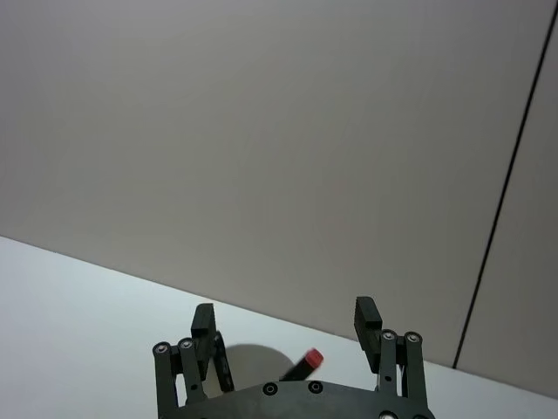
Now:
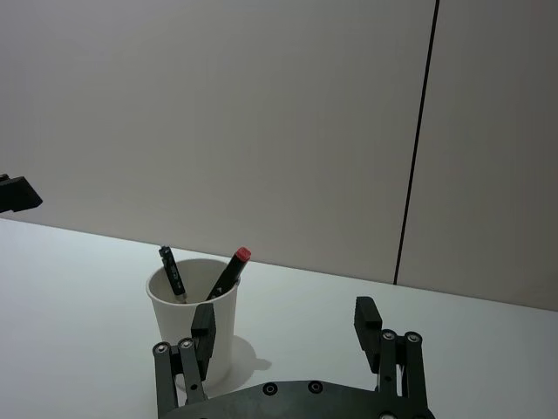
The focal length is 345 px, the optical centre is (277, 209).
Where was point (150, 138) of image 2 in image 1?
[192, 179]
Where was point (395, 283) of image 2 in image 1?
[454, 366]
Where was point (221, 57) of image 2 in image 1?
[282, 102]
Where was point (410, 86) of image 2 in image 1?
[499, 155]
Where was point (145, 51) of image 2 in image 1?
[198, 89]
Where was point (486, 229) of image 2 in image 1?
out of view
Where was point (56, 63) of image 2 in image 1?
[102, 92]
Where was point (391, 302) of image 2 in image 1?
[454, 395]
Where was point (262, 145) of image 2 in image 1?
[317, 200]
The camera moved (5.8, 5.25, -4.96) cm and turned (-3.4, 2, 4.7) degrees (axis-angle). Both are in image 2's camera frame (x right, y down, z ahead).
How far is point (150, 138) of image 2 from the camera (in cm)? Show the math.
Same point in image 1: (192, 179)
Lens distortion: small
Without the rotation = (192, 179) rotated by (3.4, -2, -4.7) degrees = (175, 166)
Disparity in y = 166 - 138 = 28 px
Pixels from centre = 166 - 209 = -43 px
Depth = (focal length * move down - pixels from centre * move ahead) / disparity = (345 * 5.25 - (-43) * (-4.96)) / 28 = (1811.25 - 213.28) / 28 = 1597.97 / 28 = 57.1 cm
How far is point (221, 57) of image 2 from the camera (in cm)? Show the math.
Same point in image 1: (282, 102)
Lens distortion: small
Without the rotation = (282, 102) rotated by (3.4, -2, -4.7) degrees = (260, 80)
Disparity in x = 260 - 221 = 39 px
Pixels from centre = 260 - 277 = -17 px
Depth = (focal length * move right - pixels from centre * move ahead) / disparity = (345 * 5.8 - (-17) * (-4.96)) / 39 = (2001 - 84.32) / 39 = 1916.68 / 39 = 49.1 cm
